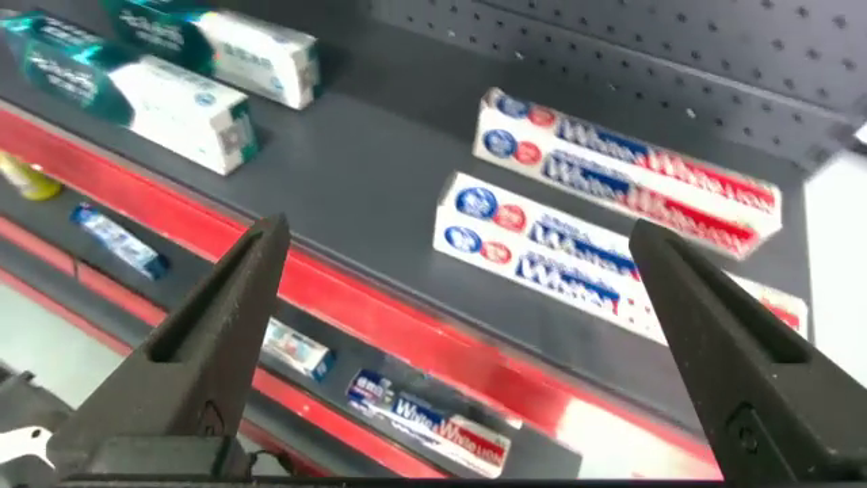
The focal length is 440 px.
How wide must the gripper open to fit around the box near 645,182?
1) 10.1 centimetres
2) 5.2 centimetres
2
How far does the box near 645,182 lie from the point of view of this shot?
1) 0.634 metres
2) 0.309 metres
2
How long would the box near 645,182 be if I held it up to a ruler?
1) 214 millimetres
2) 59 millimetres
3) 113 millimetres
1
